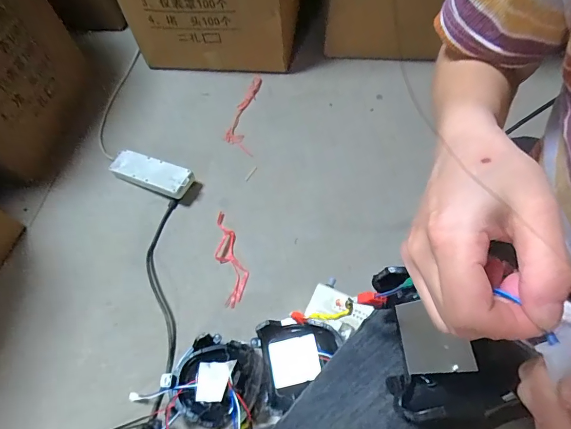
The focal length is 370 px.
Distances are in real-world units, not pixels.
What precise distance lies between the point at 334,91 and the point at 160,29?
532 mm

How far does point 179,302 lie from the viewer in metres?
0.812

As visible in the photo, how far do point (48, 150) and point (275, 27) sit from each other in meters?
0.787

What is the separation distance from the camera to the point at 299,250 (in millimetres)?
873

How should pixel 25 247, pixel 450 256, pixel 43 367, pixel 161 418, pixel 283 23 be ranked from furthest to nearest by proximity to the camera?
1. pixel 283 23
2. pixel 25 247
3. pixel 43 367
4. pixel 161 418
5. pixel 450 256

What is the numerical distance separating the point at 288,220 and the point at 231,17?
0.595 meters

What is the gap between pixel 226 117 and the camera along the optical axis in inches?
47.54

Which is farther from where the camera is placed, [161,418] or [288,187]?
[288,187]

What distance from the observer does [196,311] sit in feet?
2.666

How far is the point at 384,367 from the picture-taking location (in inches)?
14.59

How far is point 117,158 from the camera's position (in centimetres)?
99.8

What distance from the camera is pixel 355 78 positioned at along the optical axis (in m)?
1.165

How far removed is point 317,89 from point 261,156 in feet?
1.052

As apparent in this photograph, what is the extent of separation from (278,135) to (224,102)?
24.3cm

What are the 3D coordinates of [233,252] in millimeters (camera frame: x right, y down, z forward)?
(-122, 90, 876)

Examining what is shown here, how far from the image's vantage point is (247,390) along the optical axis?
53.0 centimetres

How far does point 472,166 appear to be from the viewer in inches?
6.59

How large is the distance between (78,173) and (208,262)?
1.599ft

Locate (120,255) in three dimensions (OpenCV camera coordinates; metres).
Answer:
(-0.398, 0.098, 0.899)

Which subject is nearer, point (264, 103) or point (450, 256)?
point (450, 256)

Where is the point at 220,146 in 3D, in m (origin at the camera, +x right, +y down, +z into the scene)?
(-0.177, -0.184, 1.017)

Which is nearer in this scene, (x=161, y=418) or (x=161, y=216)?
(x=161, y=418)

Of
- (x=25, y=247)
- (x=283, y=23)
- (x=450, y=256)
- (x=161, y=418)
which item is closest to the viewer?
(x=450, y=256)
